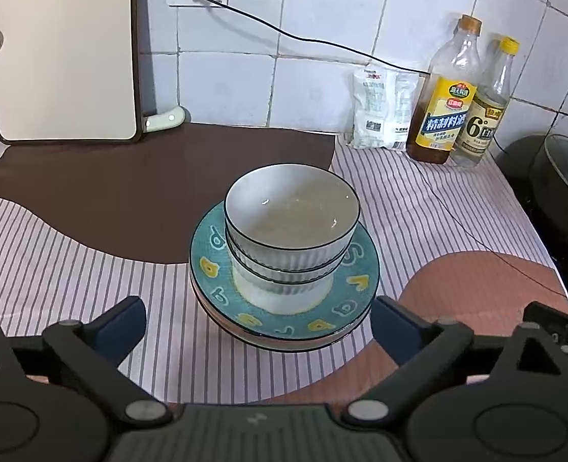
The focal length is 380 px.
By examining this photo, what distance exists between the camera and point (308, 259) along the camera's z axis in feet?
1.05

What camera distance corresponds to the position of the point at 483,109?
0.58 meters

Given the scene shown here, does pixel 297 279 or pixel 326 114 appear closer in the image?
pixel 297 279

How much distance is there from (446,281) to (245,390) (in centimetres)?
29.3

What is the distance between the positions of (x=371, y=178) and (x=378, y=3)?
0.915 ft

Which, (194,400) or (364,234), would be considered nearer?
(194,400)

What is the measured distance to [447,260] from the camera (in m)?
0.49

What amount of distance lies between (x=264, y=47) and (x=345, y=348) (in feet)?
1.46

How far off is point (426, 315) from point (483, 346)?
0.37m

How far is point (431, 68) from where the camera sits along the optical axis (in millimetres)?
575

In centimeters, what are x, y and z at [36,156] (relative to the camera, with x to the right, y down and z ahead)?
(-39.5, -11.6, 50.8)

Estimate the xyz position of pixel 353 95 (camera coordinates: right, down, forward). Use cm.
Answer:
(12.2, -22.9, 61.6)

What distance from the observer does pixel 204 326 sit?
380mm

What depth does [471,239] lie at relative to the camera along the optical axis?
0.53 m

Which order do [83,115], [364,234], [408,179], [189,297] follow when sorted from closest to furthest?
[189,297]
[364,234]
[83,115]
[408,179]

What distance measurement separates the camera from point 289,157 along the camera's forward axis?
59.3cm

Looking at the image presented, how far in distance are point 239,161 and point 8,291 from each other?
37.5cm

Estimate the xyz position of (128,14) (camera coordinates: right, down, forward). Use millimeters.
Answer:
(-210, -298, 431)

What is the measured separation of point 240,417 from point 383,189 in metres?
0.54

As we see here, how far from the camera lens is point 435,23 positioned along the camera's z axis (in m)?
0.52

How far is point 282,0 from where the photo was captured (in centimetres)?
48.5

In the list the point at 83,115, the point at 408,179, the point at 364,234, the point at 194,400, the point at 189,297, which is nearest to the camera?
the point at 194,400

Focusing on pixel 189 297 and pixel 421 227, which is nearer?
pixel 189 297
